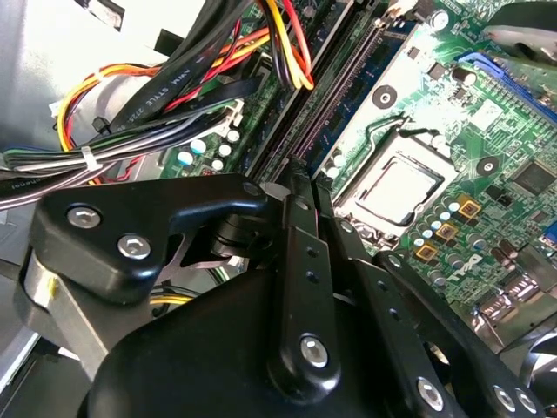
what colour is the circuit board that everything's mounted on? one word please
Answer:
green
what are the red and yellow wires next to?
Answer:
they're next to a bundle of black cables.
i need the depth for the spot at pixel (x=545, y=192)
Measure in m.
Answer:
0.200
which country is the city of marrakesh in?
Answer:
morocco
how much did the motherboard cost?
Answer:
can't tell from the photo
